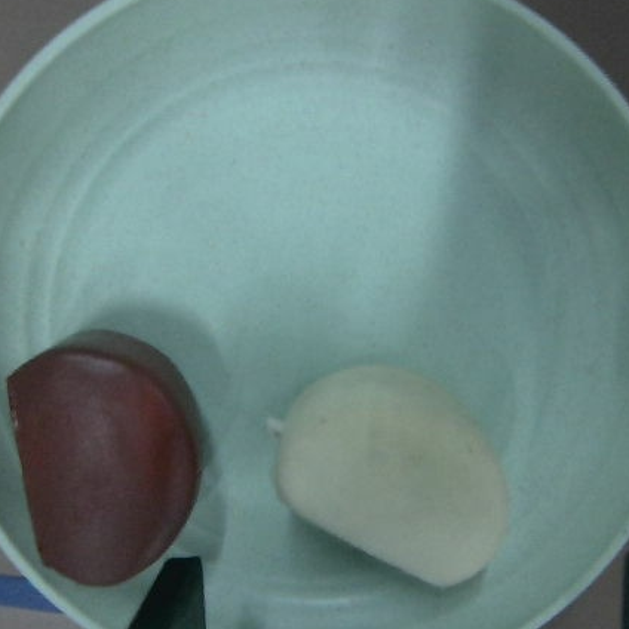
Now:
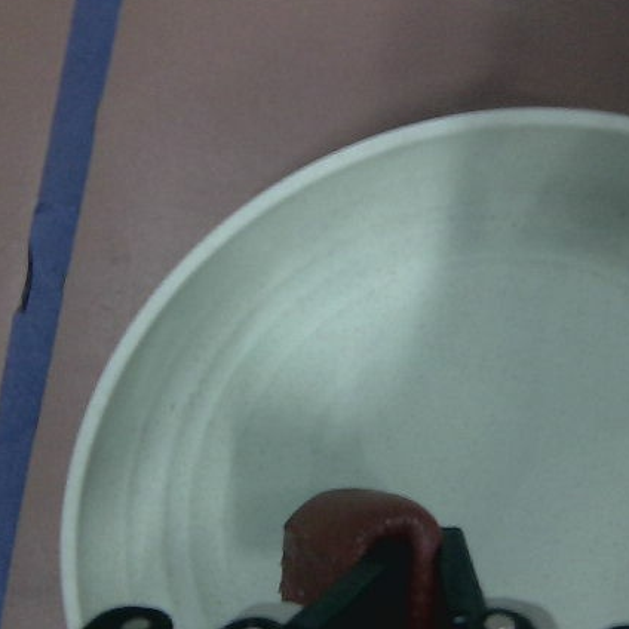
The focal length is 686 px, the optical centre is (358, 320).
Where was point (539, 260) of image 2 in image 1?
[329, 96]
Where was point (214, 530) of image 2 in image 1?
hidden
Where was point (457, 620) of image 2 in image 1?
on the gripper
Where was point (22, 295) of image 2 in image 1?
out of view
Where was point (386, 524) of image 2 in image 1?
moved
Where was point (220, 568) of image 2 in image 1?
hidden
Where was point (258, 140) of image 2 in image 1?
[77, 8]
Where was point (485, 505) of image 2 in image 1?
[310, 319]
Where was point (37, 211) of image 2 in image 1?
out of view
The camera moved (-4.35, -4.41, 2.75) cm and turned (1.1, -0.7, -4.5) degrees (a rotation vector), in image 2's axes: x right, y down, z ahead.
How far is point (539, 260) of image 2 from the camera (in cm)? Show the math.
Same point in image 1: (329, 96)
Lens distortion: small
Corrected for the turn = (329, 96) rotated by (-1.1, 0.7, 4.5) degrees = (355, 109)
Parallax in x = 355 - 539 = -184 px
Pixels from centre = 355 - 358 = -3 px
Depth = (focal length × move right - pixels from centre × move ahead) / parallax = (686 × (-4.35) - (-3) × 2.75) / (-184) = (-2984.1 - (-8.25)) / (-184) = -2975.85 / (-184) = 16.2 cm
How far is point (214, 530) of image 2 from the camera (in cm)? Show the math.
Same point in image 1: hidden, so can't triangulate
Depth by eye ≈ 16.9 cm
